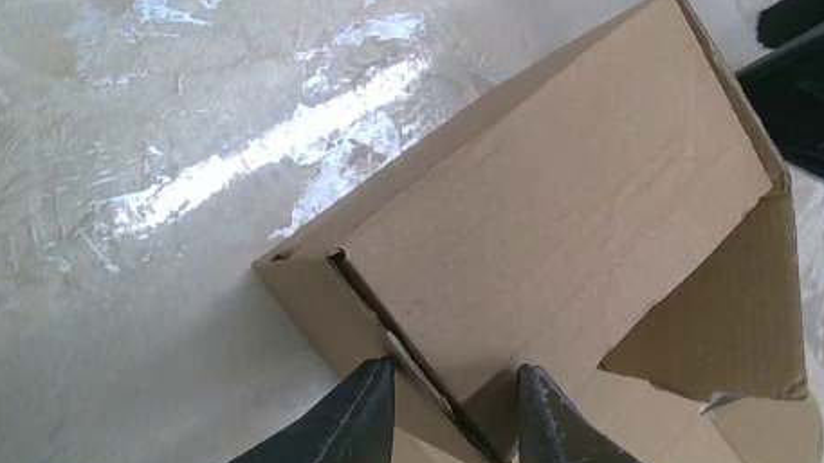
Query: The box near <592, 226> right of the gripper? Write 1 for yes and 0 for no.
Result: 1
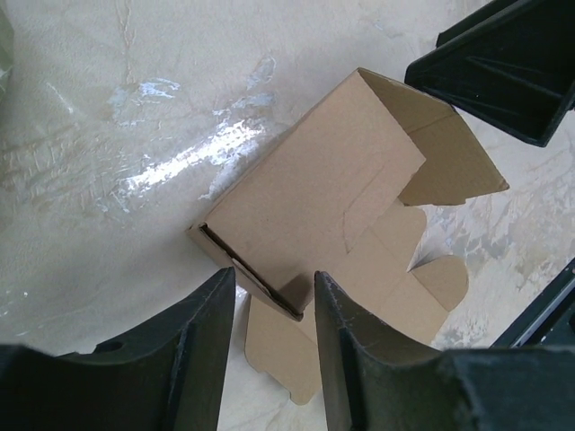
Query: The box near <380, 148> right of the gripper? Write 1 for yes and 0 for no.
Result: 1
